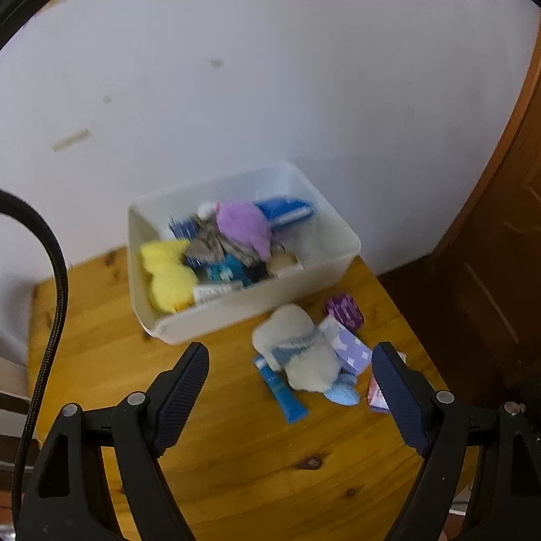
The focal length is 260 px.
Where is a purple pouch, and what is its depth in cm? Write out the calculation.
Position in the image: (343, 310)
Edges: (329, 299), (364, 323)
Apparent size = sqrt((364 - 329)^2 + (323 - 299)^2) = 42 px
True size ≈ 5.9 cm
Distance = focal length * true size / apparent size = 260 * 5.9 / 42 = 36.5 cm
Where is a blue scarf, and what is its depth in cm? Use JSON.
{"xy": [300, 350], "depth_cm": 26.8}
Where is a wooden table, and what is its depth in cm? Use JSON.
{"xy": [225, 450], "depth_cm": 24.9}
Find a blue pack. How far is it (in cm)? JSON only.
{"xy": [285, 208], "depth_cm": 37.8}
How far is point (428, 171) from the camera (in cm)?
61.1
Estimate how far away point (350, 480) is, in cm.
23.5
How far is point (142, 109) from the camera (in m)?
0.244
